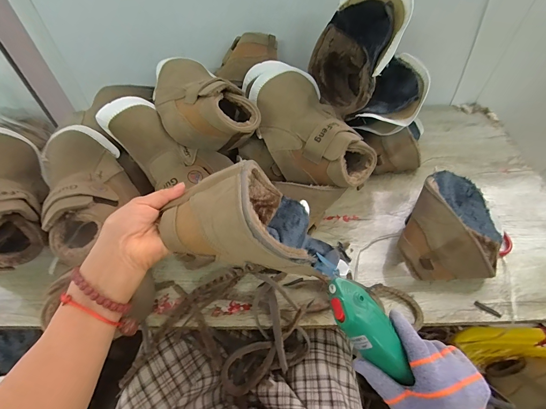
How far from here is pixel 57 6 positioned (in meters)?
0.730

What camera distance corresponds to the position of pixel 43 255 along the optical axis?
567 millimetres

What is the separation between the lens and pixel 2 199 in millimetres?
466

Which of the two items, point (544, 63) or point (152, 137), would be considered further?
point (544, 63)

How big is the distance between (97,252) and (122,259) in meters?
0.026

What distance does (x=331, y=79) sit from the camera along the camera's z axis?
2.330 ft

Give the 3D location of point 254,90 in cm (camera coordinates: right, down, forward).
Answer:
(-3.5, -22.0, 58.0)

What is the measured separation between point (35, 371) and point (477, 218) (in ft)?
2.358

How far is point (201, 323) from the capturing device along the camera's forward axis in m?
0.491

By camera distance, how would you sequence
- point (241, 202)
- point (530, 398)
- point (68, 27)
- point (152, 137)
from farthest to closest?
point (68, 27), point (530, 398), point (152, 137), point (241, 202)

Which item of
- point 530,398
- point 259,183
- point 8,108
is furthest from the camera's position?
point 8,108

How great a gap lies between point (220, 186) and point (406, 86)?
462 mm

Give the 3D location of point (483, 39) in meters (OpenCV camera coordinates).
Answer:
(0.517, -0.406, 0.740)

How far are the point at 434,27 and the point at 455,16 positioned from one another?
0.153 ft

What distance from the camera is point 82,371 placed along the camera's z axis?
28.1cm

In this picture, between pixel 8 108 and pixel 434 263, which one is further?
pixel 8 108

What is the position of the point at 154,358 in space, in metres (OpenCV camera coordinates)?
(-0.187, 0.244, 0.476)

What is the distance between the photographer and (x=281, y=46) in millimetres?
761

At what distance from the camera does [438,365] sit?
0.299 meters

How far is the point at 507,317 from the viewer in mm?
503

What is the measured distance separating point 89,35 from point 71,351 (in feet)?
2.756

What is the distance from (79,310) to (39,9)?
0.809m

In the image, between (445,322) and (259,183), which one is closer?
(259,183)
